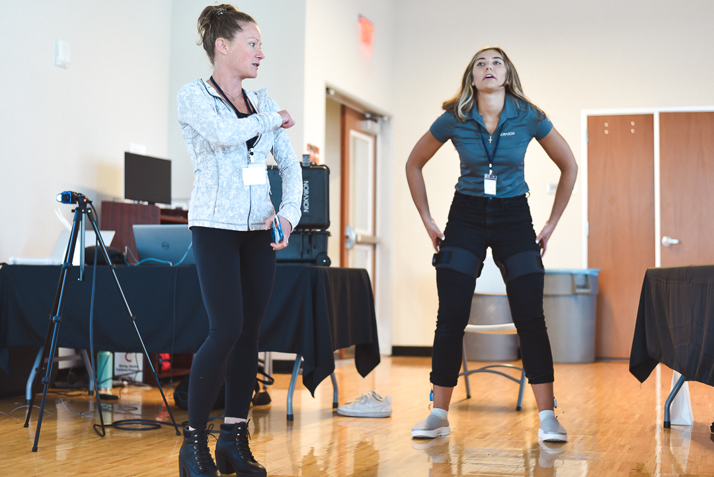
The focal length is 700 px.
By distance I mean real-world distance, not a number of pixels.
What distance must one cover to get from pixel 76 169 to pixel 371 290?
2.17 m

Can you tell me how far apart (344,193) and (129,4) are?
7.27ft

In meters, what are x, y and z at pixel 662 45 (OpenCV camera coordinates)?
(2.68, -1.69, 6.11)

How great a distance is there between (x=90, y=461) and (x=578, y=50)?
549cm

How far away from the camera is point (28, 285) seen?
3.19m

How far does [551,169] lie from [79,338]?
442 centimetres

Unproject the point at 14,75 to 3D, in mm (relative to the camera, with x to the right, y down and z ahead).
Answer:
(-1931, -916, 3924)

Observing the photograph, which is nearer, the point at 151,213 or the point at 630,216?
the point at 151,213

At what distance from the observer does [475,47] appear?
639 centimetres

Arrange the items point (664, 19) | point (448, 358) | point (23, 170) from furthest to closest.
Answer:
point (664, 19), point (23, 170), point (448, 358)

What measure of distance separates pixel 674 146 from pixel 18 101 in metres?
5.14

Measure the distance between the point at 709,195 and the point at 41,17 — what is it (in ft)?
17.5

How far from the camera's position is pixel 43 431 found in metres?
2.74

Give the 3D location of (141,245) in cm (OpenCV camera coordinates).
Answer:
(-96, 3, 311)

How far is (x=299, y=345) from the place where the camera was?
2.85 m

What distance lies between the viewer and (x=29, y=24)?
403 cm

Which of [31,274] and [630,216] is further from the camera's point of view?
[630,216]

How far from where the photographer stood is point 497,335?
5.94m

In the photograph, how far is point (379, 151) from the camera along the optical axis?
21.2 ft

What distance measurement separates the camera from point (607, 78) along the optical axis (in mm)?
6207

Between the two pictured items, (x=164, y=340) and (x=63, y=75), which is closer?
(x=164, y=340)

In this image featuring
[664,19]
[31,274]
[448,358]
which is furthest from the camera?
[664,19]

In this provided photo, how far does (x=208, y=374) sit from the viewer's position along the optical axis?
72.7 inches
